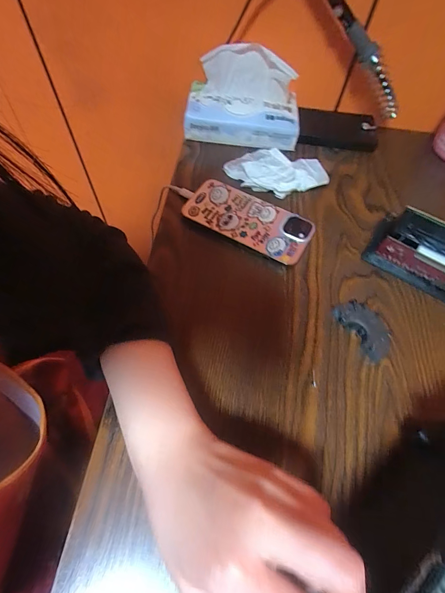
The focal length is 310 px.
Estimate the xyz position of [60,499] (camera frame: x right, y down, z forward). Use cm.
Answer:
(-17.1, 21.4, 32.6)

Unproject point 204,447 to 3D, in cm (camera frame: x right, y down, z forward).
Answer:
(-1.1, 9.0, 18.4)

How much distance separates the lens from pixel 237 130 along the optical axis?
0.412 metres

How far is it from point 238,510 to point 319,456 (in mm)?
134

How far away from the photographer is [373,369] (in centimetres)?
28.2

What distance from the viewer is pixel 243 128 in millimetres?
409

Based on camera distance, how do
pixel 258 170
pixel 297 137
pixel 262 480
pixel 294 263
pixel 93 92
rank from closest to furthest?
pixel 262 480, pixel 294 263, pixel 258 170, pixel 297 137, pixel 93 92

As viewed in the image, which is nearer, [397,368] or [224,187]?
[397,368]

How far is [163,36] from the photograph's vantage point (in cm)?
32.4

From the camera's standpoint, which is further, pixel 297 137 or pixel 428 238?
pixel 297 137

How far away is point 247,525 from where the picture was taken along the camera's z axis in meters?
0.136

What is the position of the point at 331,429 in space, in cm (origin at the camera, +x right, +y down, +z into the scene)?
(9.2, 11.2, 26.0)

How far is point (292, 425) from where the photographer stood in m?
0.261

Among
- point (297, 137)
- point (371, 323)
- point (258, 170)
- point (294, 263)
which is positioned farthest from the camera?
point (297, 137)

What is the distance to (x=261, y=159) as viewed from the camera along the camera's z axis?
364 mm

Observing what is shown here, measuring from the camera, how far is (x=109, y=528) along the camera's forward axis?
221mm

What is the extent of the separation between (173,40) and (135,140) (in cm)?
25.9

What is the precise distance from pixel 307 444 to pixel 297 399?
3.5 centimetres

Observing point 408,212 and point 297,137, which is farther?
point 297,137

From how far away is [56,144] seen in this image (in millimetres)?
611

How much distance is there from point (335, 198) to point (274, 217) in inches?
3.66

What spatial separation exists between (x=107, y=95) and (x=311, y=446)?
570 millimetres

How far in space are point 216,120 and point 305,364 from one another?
0.325m
